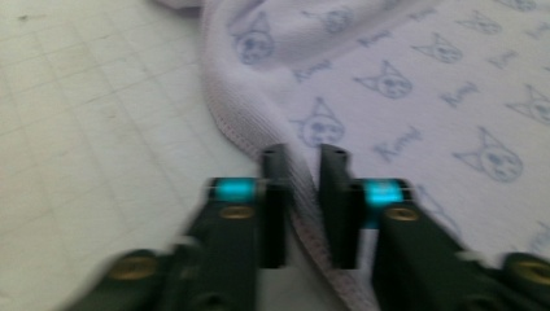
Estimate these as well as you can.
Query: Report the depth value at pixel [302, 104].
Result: About 12.6 centimetres
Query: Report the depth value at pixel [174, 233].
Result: About 10.1 centimetres
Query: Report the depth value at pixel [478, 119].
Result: About 13.5 centimetres
